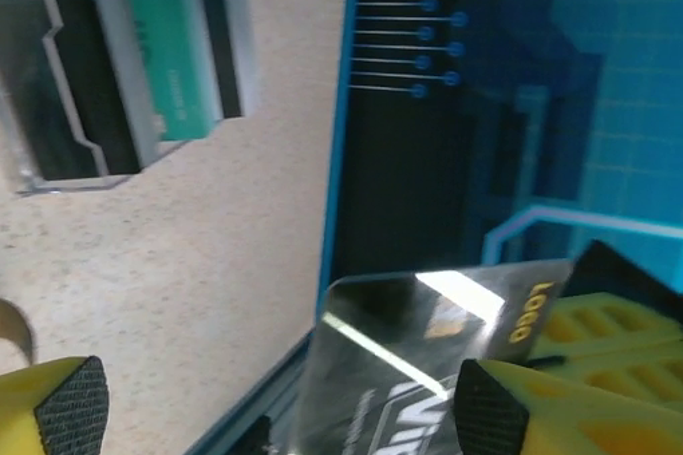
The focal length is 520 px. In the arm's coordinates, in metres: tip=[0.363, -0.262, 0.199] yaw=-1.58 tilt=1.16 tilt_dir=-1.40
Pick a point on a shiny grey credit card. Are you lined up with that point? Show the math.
Shiny grey credit card: at (421, 395)
Spot straight below the gripper: (280, 384)
Gap right in the image ~ 0.023 m
Gap up in the image ~ -0.012 m
Image right, in the arm's axes = (cos(yaw), sin(yaw)) = (cos(-1.58), sin(-1.58)) = (-0.009, -1.000)
Image up, in the arm's axes = (-sin(yaw), cos(yaw)) = (1.000, -0.009)
Move = gap right * image right + gap up * image up = 0.023 * (-0.009, -1.000) + (-0.012) * (1.000, -0.009) = (-0.012, -0.023) m
New position = tip + move = (0.363, -0.262) + (-0.012, -0.023) = (0.351, -0.285) m
Length of the move = sqrt((-0.012)**2 + (-0.023)**2) = 0.026 m
Lined up (within 0.02 m)? 0.026 >= 0.02, so no
